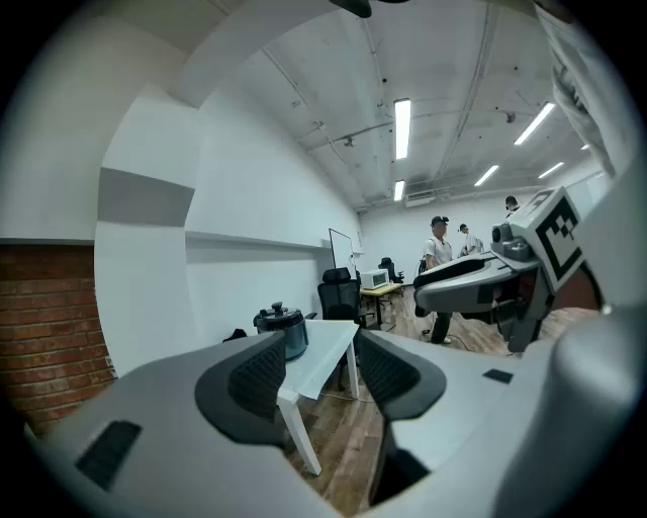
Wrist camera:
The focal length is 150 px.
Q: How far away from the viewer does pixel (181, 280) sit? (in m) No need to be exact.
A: 0.54 m
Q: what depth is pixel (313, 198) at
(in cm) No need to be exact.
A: 216 cm
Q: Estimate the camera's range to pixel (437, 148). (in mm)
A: 2610 mm
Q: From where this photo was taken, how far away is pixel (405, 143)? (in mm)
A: 1837 mm
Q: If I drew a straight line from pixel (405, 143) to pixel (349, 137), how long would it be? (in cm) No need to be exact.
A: 88 cm
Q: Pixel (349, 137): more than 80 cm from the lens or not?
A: yes
